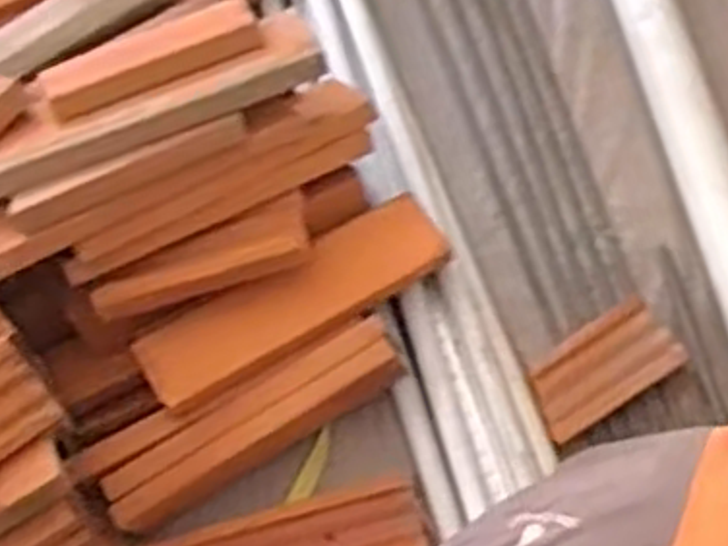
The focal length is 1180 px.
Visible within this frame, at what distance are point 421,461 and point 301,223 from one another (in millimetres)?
194

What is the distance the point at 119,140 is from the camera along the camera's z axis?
773 millimetres

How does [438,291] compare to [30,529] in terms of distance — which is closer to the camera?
[30,529]

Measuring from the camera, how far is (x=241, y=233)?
2.731 feet

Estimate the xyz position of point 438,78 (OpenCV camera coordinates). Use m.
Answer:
(0.063, -0.164, 0.994)

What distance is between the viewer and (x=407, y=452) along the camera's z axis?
0.86 metres

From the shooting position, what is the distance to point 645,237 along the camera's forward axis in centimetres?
92.0

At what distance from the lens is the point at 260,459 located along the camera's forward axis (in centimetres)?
85.5

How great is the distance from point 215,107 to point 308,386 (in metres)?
0.21

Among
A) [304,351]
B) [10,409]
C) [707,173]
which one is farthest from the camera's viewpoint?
[707,173]

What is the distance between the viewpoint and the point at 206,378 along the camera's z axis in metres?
0.83

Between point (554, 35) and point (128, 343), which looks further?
point (554, 35)

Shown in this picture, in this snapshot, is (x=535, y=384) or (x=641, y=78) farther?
(x=641, y=78)

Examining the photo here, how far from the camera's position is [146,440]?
83.4 cm

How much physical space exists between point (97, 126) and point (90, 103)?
0.057 feet

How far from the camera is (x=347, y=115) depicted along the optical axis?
2.731 feet

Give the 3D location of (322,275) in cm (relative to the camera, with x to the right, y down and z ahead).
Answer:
(-3.0, 0.2, 84.5)

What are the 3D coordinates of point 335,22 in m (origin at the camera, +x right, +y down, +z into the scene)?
(-0.023, -0.211, 0.993)

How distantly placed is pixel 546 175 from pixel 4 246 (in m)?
0.43

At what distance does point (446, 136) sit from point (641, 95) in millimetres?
163

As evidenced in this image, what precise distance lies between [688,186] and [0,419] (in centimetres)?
54.3

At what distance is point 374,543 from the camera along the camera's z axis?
84.5 centimetres

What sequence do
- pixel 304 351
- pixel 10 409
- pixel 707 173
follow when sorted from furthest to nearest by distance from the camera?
pixel 707 173 > pixel 304 351 > pixel 10 409
